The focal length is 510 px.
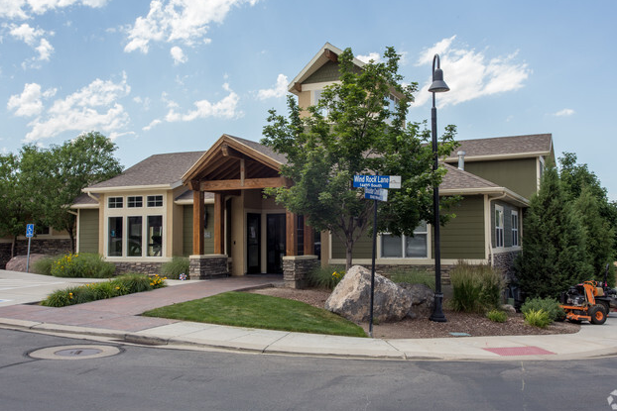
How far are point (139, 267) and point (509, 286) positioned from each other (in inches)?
552

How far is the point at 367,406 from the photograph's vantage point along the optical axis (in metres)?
5.68

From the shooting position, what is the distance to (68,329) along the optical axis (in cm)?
973

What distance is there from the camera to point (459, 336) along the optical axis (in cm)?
1082

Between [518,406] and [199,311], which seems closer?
[518,406]

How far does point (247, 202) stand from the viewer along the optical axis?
19.1m

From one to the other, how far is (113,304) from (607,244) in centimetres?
2472

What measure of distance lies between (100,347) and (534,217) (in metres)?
15.7

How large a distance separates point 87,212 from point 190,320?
13.2 metres

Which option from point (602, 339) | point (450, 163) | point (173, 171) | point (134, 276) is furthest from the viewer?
point (450, 163)

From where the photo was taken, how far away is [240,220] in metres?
18.9

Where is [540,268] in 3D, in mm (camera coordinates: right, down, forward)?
(8434, 2311, 18425)

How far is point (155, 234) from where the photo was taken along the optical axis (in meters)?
19.4

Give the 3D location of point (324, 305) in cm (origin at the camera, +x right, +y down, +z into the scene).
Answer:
(39, 241, 1221)

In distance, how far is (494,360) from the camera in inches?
335

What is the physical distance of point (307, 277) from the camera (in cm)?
1559

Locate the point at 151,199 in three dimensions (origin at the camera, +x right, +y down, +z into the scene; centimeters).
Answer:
(-603, -23, 1954)

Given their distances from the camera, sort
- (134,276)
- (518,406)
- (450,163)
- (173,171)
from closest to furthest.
(518,406), (134,276), (173,171), (450,163)

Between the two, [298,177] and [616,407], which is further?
[298,177]

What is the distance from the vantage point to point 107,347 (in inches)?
337

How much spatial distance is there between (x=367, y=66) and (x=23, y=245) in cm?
2122

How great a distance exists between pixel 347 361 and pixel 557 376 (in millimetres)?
3075

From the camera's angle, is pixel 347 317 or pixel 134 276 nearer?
pixel 347 317
